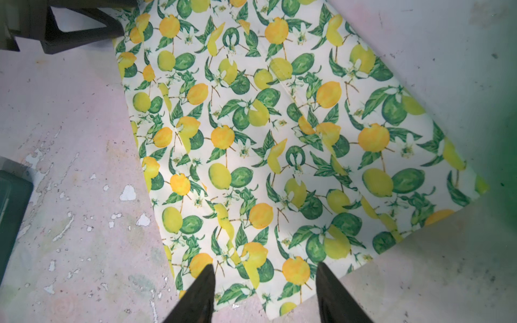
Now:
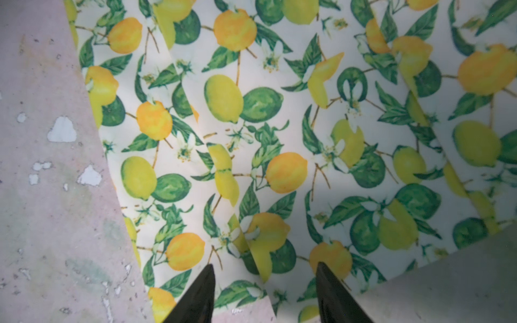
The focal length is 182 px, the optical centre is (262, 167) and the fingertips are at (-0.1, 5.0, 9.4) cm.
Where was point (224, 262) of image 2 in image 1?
[225, 271]
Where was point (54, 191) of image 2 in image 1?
[123, 231]
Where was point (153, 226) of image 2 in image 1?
[181, 250]
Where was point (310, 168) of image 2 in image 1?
[275, 211]
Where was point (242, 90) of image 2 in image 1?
[229, 170]
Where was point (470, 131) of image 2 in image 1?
[372, 175]
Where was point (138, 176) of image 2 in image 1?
[172, 218]
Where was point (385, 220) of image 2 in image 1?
[327, 239]
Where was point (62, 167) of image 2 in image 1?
[127, 215]
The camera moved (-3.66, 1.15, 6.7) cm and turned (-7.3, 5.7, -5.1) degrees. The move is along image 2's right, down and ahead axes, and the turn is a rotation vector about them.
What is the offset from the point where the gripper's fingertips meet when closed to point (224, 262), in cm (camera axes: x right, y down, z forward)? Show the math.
In image 1: (225, 271)
Lens distortion: small
Corrected for the turn = (225, 271) rotated by (7.3, -5.7, 5.1) degrees = (201, 240)
Parallax in x = 201 - 224 = -23 px
Pixels from centre = 201 - 262 = -61 px
Depth = (focal length · move right - pixels from centre · move ahead) / parallax = (182 · (-3.66) - (-61) · 6.7) / (-23) = (-666.12 - (-408.7)) / (-23) = -257.42 / (-23) = 11.2 cm
Right of the camera ≈ -2.3 cm
Down from the camera ≈ 5.5 cm
Offset = (right, down, depth) - fingertips = (-2.3, 5.5, 11.2) - (-0.1, 5.0, 9.4) = (-2.2, 0.5, 1.8) cm
Between the fingers? maybe
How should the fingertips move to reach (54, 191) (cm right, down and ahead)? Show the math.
In image 1: (123, 231)
Lens distortion: small
Corrected for the turn = (123, 231) rotated by (7.3, -5.7, 5.1) degrees = (93, 196)
Parallax in x = 93 - 54 = 39 px
Pixels from centre = 93 - 262 = -169 px
Depth = (focal length · move right - pixels from centre · move ahead) / parallax = (182 · (-3.66) - (-169) · 6.7) / 39 = (-666.12 - (-1132.3)) / 39 = 466.18 / 39 = 12.0 cm
Right of the camera ≈ -13.7 cm
Down from the camera ≈ 1.4 cm
Offset = (right, down, depth) - fingertips = (-13.7, 1.4, 12.0) - (-0.1, 5.0, 9.4) = (-13.6, -3.6, 2.6) cm
Between the fingers? no
